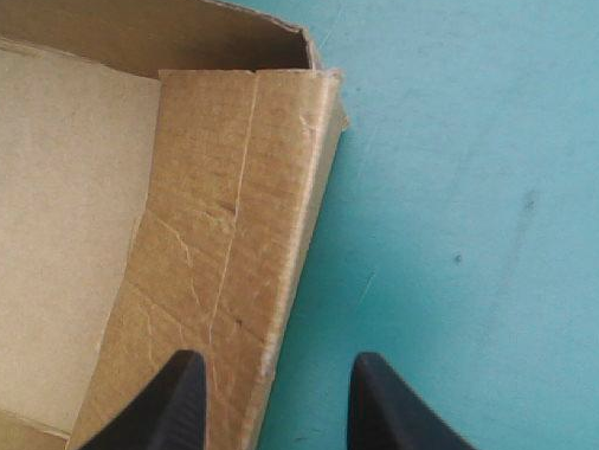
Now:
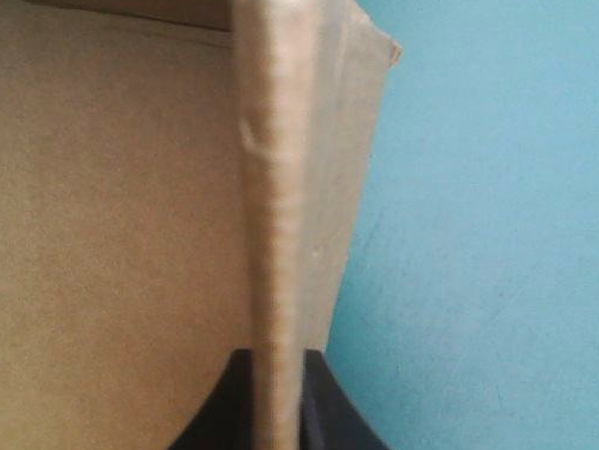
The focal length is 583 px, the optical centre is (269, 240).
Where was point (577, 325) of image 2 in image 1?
[387, 60]
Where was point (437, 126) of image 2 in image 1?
out of view
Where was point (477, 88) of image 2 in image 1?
out of view
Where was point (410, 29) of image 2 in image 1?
out of view
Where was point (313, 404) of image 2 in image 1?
on the gripper
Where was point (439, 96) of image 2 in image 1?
out of view
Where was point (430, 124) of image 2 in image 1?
out of view
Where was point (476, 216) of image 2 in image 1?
out of view
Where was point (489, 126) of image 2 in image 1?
out of view
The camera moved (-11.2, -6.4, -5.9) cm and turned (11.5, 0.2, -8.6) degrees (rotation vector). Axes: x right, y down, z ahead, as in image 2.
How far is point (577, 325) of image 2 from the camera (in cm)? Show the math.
Match in image 1: (387, 60)
Lens distortion: small
Corrected for the turn = (387, 60) rotated by (-11.5, -0.2, 8.6) degrees = (397, 200)
Shift in x = 397 - 577 = -180 px
Pixels from centre = 397 - 269 = 128 px
Depth = (focal length × move right - pixels from centre × move ahead) / shift = (583 × (-11.2) - 128 × (-5.9)) / (-180) = (-6529.6 - (-755.2)) / (-180) = -5774.4 / (-180) = 32.1 cm
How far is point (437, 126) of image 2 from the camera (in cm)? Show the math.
Match in image 1: out of view, so can't triangulate
Estimated depth ≈ 36.2 cm
